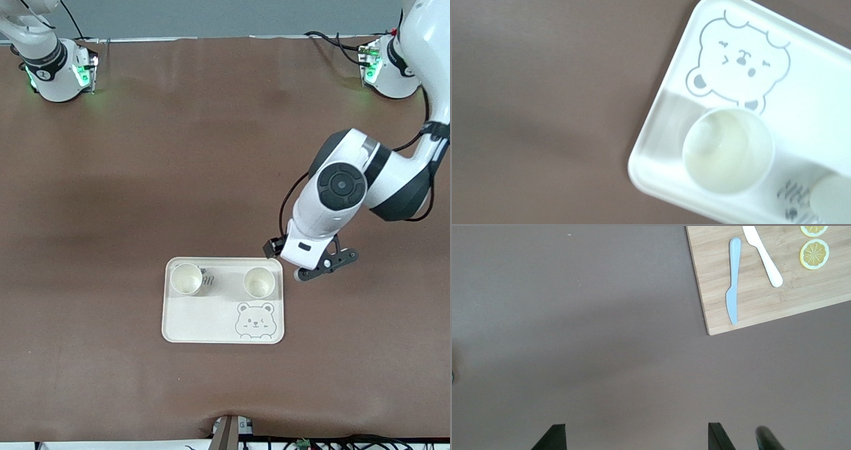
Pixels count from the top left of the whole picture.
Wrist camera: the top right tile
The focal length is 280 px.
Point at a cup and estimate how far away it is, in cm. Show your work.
Position in the image: (728, 149)
Edges: (703, 115), (751, 186)
Span in pixels = sqrt((751 - 703)**2 + (186 - 115)**2) = 86 px
Real span ~ 8.7 cm
Depth = focal length * real span / span in pixels = 280 * 8.7 / 86 = 28.3 cm
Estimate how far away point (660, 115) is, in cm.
29.5
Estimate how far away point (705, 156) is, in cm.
30.6
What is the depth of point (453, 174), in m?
0.31
